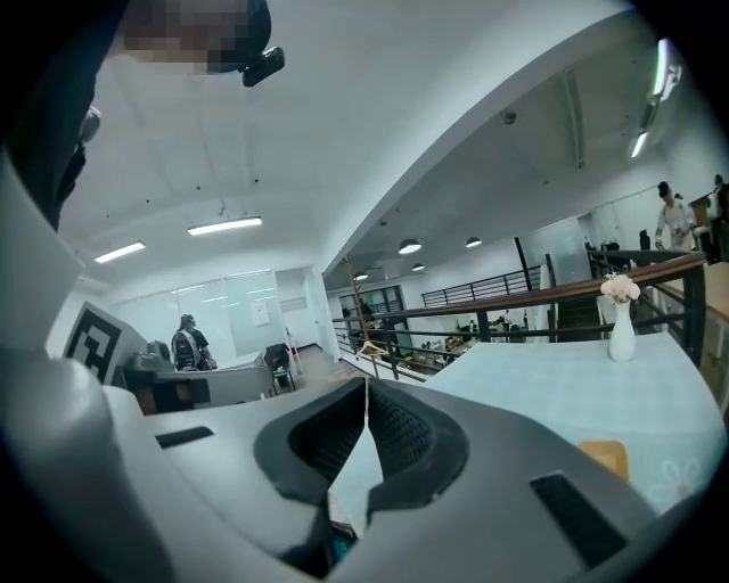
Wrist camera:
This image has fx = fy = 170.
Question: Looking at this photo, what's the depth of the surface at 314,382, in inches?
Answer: 110.8 inches from the camera.

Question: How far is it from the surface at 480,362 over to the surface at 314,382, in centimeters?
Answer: 284.5 centimeters or so.

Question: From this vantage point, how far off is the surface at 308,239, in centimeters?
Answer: The surface at 308,239 sits about 388.1 centimeters away.

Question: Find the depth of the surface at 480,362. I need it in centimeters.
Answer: Close to 70.6 centimeters.

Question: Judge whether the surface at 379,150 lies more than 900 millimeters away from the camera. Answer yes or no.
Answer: yes

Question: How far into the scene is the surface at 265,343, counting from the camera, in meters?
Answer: 3.203 meters.

